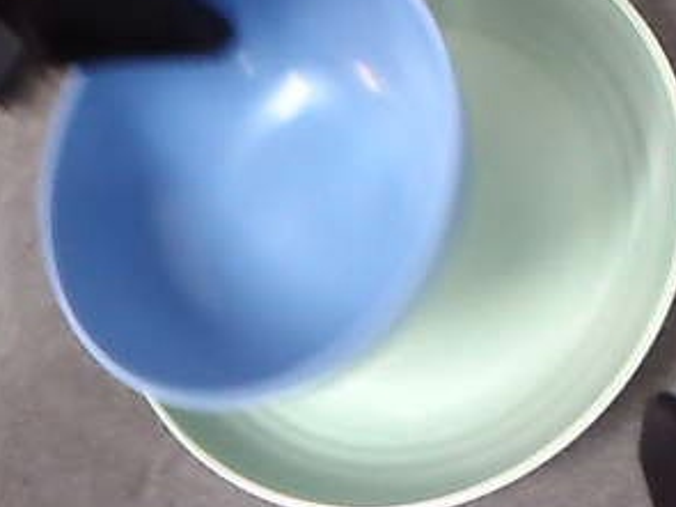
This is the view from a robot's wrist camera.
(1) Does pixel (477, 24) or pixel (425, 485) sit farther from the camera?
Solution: Pixel (477, 24).
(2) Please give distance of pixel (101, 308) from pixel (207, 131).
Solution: Approx. 2.8 in.
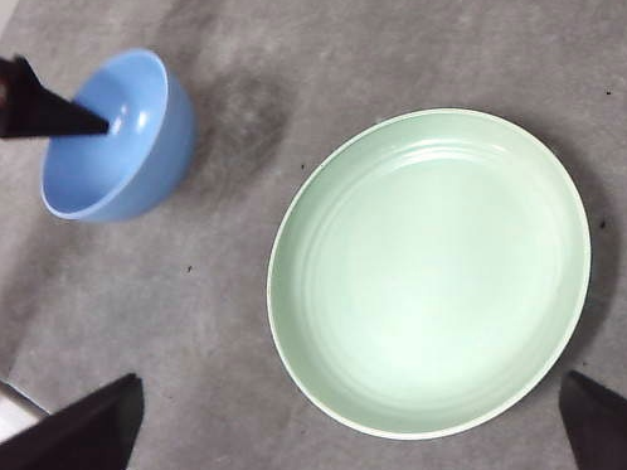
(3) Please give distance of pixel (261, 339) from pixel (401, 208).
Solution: Approx. 5.2 in.
